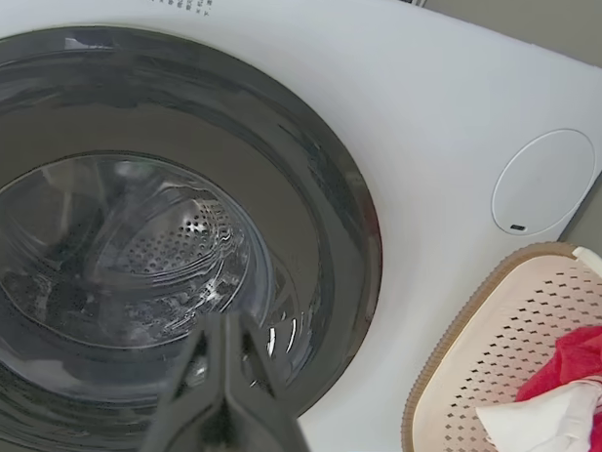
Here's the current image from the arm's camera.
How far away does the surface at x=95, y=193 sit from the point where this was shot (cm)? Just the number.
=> 41.0
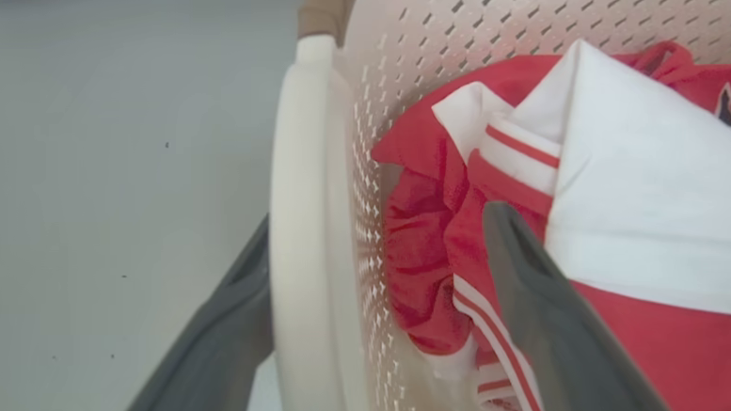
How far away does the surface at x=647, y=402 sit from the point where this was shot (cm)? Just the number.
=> 6.2
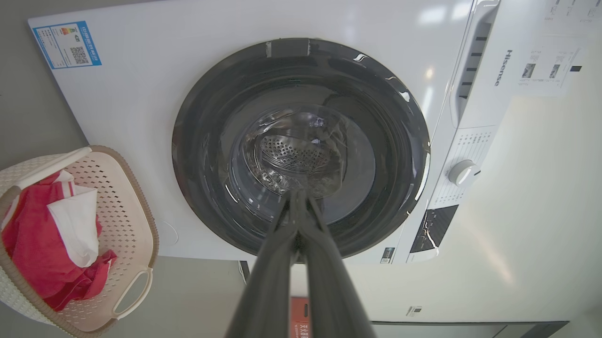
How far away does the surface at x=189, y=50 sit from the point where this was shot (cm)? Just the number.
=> 36.6
